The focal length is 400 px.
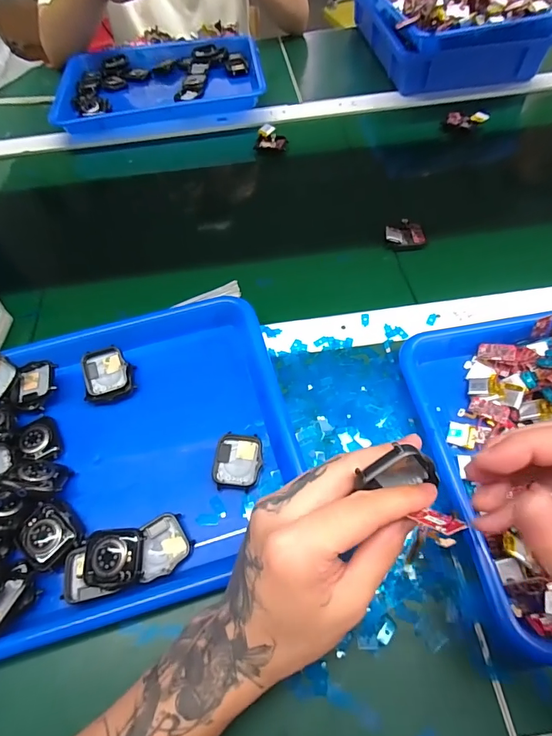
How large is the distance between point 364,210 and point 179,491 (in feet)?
2.83

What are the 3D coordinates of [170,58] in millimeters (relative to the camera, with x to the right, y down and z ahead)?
(-184, -539, 691)

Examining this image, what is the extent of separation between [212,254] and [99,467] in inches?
33.07

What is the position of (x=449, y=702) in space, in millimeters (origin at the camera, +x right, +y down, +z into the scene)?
(112, 215, 255)

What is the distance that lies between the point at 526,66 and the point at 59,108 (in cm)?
72.0

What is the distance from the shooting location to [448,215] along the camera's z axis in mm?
1392

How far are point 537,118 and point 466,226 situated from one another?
37.3cm

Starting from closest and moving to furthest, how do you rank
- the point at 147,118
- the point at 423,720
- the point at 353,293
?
the point at 423,720, the point at 147,118, the point at 353,293

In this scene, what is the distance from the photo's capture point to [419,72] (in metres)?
0.60

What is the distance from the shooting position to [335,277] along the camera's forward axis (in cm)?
107.9

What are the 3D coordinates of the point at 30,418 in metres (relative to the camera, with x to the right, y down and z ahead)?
(-0.222, 0.046, 0.358)

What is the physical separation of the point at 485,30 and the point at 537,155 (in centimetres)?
71.7

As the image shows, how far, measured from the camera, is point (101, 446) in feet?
1.17

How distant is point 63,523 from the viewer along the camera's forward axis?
301 mm

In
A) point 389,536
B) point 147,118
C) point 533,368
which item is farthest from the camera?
point 147,118

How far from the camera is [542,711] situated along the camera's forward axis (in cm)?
24.7

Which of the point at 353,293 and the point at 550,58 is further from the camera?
the point at 353,293

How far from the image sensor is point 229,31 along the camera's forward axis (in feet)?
2.42

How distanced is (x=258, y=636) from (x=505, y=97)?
82.6cm

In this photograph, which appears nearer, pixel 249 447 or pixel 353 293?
pixel 249 447

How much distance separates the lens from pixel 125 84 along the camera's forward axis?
2.187ft

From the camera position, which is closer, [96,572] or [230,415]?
[96,572]

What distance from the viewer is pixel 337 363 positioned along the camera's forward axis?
384mm
